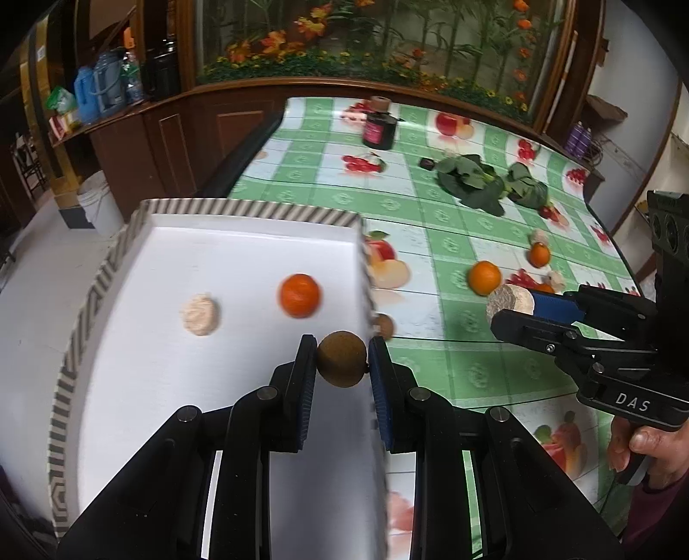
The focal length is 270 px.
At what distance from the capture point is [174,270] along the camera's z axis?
0.209 metres

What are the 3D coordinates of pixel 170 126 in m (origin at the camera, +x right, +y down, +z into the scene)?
(-0.820, -0.749, 0.915)

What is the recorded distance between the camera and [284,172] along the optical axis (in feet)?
1.131

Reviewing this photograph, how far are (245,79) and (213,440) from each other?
132.6cm

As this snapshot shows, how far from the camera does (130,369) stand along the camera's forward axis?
5.87 inches

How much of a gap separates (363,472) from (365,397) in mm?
54

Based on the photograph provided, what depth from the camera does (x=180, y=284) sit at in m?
0.203

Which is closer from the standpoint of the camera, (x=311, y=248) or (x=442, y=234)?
(x=311, y=248)

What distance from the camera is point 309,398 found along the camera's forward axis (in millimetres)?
92

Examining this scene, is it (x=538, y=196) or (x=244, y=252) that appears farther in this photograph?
(x=538, y=196)

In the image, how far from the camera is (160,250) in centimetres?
21.8

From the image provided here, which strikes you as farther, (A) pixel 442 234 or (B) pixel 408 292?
(A) pixel 442 234

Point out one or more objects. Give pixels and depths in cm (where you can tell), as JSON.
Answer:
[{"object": "white bucket", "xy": [102, 203]}, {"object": "dark jar", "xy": [378, 129], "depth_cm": 39.1}, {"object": "small round brown fruit", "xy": [342, 363], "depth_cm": 10.9}, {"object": "white tray", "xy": [259, 210], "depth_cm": 23.3}, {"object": "pale beige chunk", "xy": [200, 313], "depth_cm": 17.4}]

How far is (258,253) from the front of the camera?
0.237 meters

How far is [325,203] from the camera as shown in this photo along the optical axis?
1.006 feet

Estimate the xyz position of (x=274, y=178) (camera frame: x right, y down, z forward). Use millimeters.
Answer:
(-90, -140, 333)

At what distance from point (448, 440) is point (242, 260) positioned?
0.711ft

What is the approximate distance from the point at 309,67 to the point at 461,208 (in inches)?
41.59
